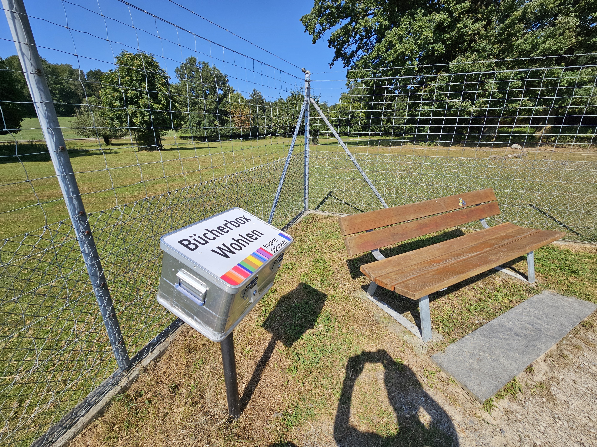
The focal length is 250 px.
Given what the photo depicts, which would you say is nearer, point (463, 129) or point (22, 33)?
point (22, 33)

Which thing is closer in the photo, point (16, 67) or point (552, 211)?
point (16, 67)

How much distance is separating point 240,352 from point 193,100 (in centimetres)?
262

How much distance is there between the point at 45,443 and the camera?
55.0 inches

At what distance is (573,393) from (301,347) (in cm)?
193

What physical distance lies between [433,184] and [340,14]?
1824 centimetres

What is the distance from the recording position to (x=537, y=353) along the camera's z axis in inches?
79.8

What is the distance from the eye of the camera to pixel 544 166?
8.47 meters

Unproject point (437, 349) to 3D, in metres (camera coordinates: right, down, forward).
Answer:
(1.15, 1.04, 2.10)

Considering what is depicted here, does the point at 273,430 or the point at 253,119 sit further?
the point at 253,119

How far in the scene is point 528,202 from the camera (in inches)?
216

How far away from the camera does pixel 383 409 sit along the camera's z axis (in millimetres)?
1681

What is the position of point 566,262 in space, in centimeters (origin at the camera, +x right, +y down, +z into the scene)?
(346, 50, 327)

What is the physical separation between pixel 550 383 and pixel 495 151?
1435cm

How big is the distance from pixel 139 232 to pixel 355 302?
2.19m

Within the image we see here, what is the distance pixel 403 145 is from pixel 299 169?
498 inches

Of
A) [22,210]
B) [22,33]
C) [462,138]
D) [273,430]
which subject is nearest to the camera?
[22,33]

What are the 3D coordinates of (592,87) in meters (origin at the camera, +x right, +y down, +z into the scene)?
(4.42, -2.05, 3.81)

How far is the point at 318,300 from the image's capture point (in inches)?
106

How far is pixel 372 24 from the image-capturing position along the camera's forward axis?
16.1 meters

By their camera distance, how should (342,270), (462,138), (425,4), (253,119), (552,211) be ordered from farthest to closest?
(462,138) → (425,4) → (552,211) → (253,119) → (342,270)

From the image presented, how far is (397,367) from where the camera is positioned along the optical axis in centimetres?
196

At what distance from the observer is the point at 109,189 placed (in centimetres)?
190
